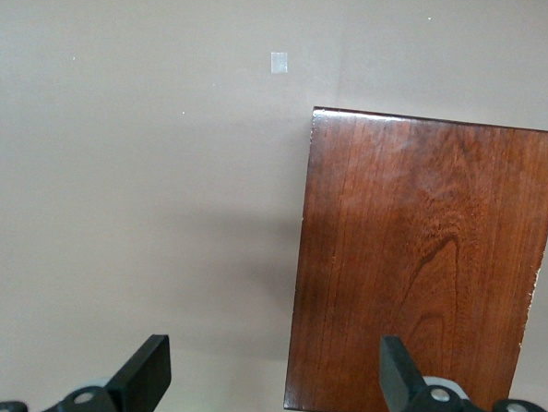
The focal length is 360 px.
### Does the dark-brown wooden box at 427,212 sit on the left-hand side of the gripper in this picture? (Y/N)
N

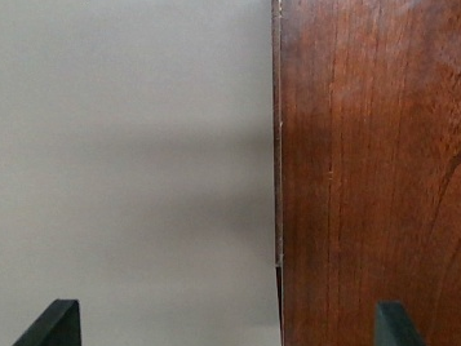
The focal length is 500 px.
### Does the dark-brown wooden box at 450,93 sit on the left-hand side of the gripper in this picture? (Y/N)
N

